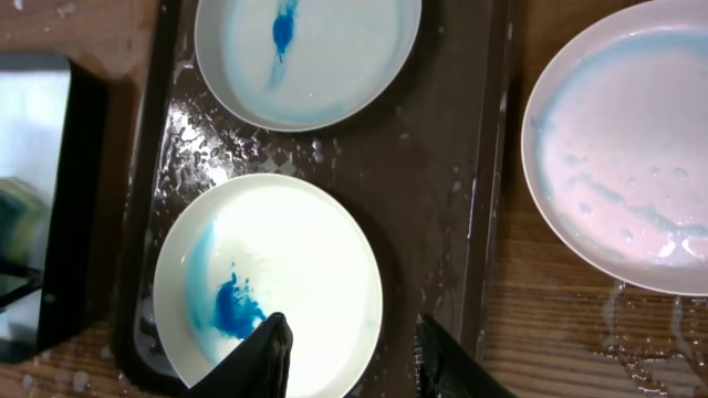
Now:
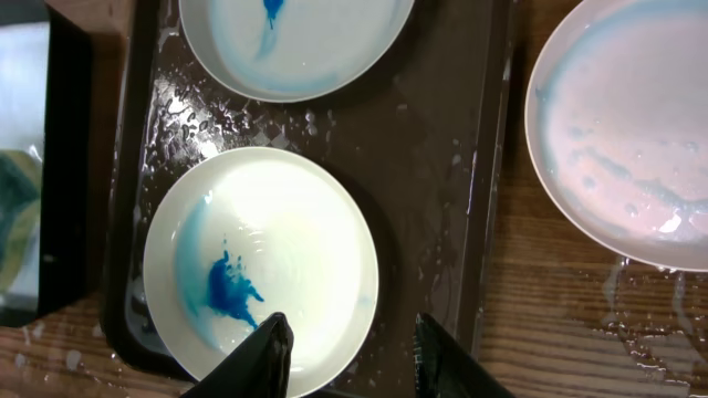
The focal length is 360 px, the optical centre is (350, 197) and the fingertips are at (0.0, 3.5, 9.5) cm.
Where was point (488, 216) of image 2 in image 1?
[488, 240]
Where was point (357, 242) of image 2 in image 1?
[362, 265]
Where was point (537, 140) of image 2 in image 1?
[533, 168]
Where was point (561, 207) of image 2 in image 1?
[558, 232]
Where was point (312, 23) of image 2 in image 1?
[319, 58]
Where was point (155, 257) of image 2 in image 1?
[165, 277]
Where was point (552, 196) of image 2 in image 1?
[549, 222]
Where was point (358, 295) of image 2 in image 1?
[363, 318]
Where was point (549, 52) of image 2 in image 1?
[543, 84]
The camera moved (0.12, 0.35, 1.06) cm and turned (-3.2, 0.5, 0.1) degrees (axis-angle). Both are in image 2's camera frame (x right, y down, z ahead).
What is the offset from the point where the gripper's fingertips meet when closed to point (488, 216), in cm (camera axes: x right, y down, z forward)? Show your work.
Match in image 1: (488, 240)
Lens distortion: small
With the camera's turn undone = (488, 240) rotated by (3.2, -0.5, -0.1) degrees = (484, 219)
Shift in x = 484 - 488 = -4 px, too small to triangulate
Estimated depth: about 24.6 cm
Right of the camera = (x - centre x) * depth / focal length = (488 - 350) * 24.6 / 360 = 9.4 cm
Down from the camera = (y - centre y) * depth / focal length = (216 - 197) * 24.6 / 360 = 1.3 cm
Offset = (right, down, depth) - fingertips = (9.4, 1.3, 24.6) - (0.0, 3.5, 9.5) = (9.4, -2.2, 15.1) cm
Between the fingers? no
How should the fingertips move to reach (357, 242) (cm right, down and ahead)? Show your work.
Match in image 1: (362, 265)
Lens distortion: small
With the camera's turn undone = (362, 265) rotated by (3.2, -0.5, -0.1) degrees = (359, 244)
Shift in x = 359 - 357 = 2 px, too small to triangulate
Estimated depth: about 25.9 cm
Right of the camera = (x - centre x) * depth / focal length = (357 - 350) * 25.9 / 360 = 0.5 cm
Down from the camera = (y - centre y) * depth / focal length = (242 - 197) * 25.9 / 360 = 3.2 cm
Offset = (right, down, depth) - fingertips = (0.5, 3.2, 25.9) - (0.0, 3.5, 9.5) = (0.5, -0.3, 16.4) cm
Between the fingers? no
